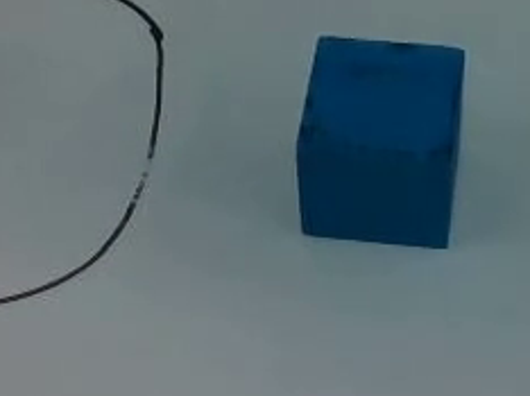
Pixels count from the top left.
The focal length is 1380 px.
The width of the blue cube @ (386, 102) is 5 centimetres.
